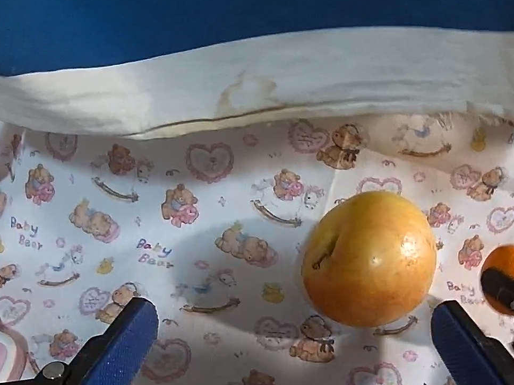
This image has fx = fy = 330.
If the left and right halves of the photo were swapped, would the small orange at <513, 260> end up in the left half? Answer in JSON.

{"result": "yes"}

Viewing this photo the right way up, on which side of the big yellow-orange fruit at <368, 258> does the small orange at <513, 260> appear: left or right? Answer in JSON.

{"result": "right"}

